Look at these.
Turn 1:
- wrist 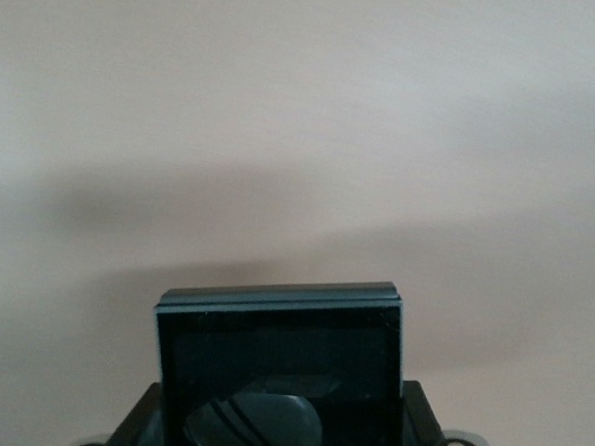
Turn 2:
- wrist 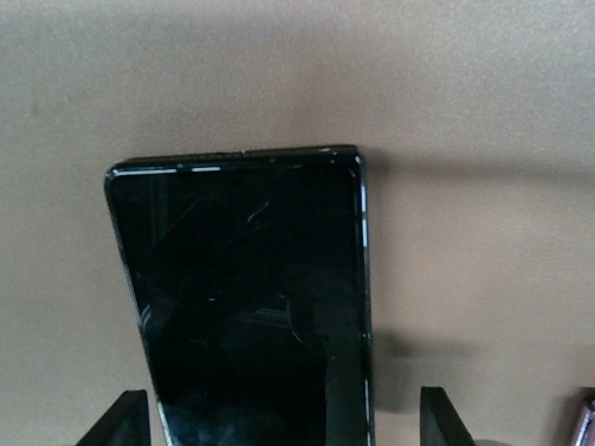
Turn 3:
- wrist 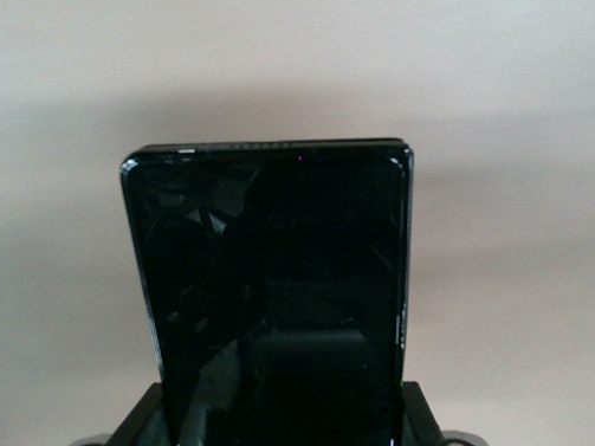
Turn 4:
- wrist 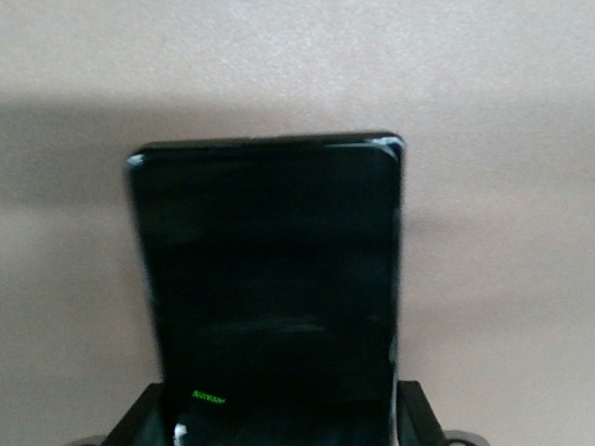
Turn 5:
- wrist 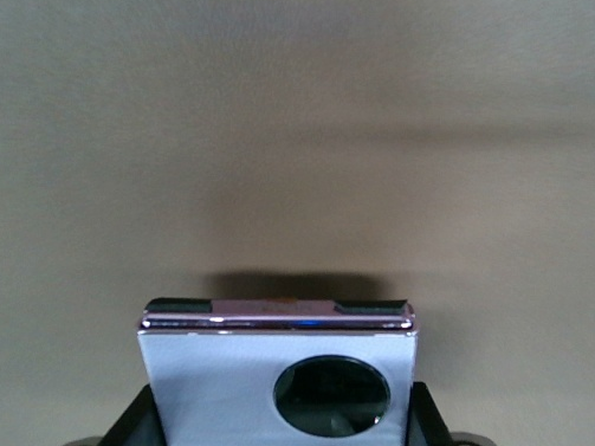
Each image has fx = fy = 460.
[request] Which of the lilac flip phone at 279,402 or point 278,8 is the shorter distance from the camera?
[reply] point 278,8
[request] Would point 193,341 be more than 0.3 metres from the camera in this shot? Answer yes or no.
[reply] No.
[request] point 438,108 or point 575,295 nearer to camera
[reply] point 438,108
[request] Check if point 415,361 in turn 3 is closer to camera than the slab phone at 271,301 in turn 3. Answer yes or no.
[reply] No.
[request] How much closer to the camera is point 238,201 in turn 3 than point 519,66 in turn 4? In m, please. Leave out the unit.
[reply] 0.030
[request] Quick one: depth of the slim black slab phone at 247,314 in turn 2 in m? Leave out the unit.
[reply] 0.135
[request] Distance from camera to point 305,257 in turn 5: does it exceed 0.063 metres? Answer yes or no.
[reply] Yes.
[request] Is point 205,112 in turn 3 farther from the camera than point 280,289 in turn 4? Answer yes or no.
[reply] Yes.
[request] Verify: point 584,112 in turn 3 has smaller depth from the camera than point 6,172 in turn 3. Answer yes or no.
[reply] Yes.
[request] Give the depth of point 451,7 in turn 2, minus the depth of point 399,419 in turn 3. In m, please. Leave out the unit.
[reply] -0.030
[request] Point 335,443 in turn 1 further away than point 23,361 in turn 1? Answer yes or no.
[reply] No.
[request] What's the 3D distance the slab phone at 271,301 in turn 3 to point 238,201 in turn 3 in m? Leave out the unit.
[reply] 0.029
